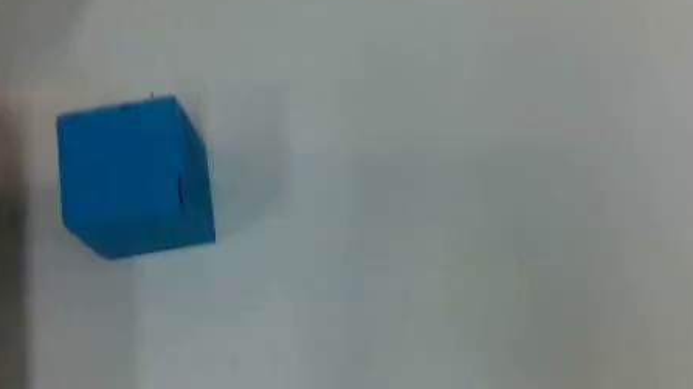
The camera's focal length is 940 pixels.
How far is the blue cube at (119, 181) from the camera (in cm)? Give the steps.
Real span ≈ 6.4 cm
Opposite edges: (61, 191), (206, 167)
Span in the image = sqrt((206 - 61)^2 + (191 - 167)^2) = 147 px
Distance = focal length * real span / span in the image = 940 * 6.4 / 147 = 40.9 cm
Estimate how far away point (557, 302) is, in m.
0.40
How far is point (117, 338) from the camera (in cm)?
41.2
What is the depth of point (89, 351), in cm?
41.2
